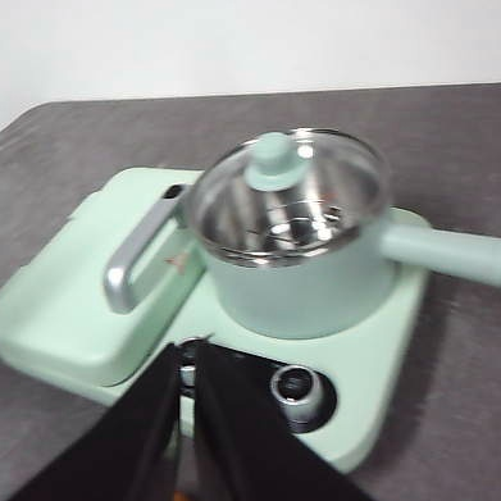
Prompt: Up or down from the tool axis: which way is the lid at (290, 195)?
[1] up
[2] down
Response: [2] down

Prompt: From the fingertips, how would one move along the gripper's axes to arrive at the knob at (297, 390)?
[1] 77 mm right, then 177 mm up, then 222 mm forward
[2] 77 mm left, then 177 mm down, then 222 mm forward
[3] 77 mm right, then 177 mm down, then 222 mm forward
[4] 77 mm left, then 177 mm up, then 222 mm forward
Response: [3] 77 mm right, then 177 mm down, then 222 mm forward

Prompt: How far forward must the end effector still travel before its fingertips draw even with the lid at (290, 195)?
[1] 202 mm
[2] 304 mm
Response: [2] 304 mm

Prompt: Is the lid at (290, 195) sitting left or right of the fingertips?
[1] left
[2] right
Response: [2] right

